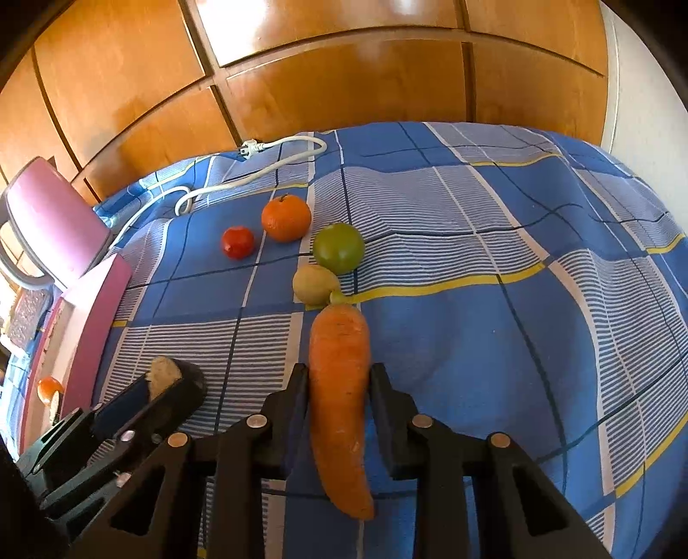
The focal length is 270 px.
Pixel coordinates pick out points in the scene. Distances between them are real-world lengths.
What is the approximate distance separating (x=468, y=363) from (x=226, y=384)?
0.133 metres

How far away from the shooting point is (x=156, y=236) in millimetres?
253

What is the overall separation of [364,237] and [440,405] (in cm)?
12.5

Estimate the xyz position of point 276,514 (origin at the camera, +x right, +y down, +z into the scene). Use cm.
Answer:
(-2.8, 9.8, 8.9)

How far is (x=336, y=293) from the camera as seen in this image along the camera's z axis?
0.481 ft

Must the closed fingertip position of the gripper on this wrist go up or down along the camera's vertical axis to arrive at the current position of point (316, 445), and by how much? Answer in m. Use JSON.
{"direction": "down", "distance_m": 0.024}

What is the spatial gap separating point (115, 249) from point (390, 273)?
41.3 cm

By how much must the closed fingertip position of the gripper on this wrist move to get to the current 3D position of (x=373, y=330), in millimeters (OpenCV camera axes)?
(18, -20, 14)

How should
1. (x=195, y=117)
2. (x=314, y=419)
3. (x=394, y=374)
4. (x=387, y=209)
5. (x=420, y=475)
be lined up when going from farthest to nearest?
(x=195, y=117) → (x=387, y=209) → (x=394, y=374) → (x=314, y=419) → (x=420, y=475)

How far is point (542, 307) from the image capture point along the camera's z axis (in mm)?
120

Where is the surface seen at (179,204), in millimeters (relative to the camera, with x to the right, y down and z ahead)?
(-181, -109, 249)

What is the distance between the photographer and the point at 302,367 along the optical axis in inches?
4.51

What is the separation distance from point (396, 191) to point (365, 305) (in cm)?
12.3

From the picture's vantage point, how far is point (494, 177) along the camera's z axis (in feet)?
0.690

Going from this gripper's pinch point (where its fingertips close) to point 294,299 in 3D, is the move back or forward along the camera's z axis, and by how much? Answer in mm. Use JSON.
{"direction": "forward", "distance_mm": 40}

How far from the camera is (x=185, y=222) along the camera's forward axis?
250mm

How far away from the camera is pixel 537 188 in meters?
0.186

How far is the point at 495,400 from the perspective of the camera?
101mm

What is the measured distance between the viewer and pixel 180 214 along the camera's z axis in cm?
26.4

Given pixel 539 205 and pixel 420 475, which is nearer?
pixel 420 475

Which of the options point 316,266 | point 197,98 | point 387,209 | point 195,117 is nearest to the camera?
point 316,266

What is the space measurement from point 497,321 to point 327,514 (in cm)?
13.0

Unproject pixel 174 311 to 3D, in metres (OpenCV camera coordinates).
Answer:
(-0.134, 0.009, 0.186)

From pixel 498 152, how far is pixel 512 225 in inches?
5.89

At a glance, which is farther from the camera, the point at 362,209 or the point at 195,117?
the point at 195,117

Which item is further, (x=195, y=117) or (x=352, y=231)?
(x=195, y=117)

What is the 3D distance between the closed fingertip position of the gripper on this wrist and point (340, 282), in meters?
0.062
